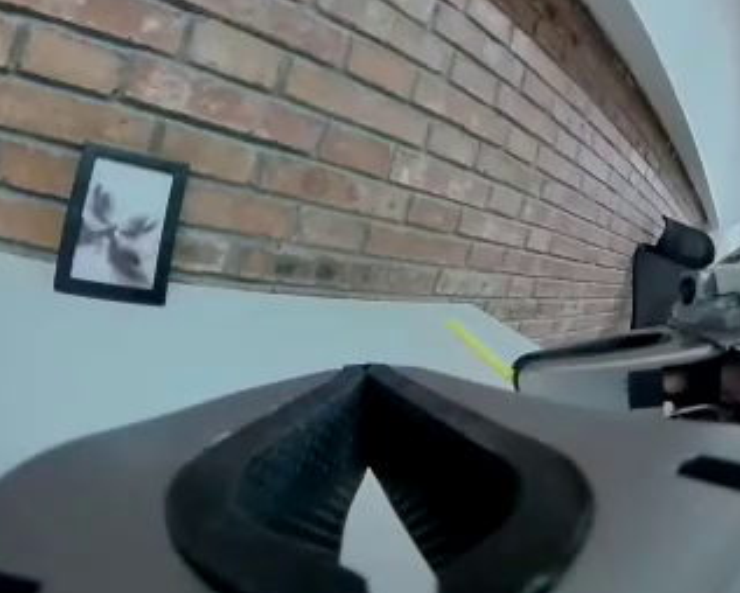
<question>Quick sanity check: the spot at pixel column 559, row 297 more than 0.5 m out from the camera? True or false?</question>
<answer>True</answer>
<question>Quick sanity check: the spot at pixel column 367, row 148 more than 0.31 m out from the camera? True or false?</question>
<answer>True</answer>
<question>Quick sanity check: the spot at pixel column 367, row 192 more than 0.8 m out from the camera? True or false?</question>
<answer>False</answer>
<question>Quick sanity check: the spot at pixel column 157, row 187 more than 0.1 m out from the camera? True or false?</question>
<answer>True</answer>
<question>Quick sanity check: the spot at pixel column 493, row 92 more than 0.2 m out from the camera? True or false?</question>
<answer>True</answer>
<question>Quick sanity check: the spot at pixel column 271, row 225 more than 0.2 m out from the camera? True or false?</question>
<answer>True</answer>
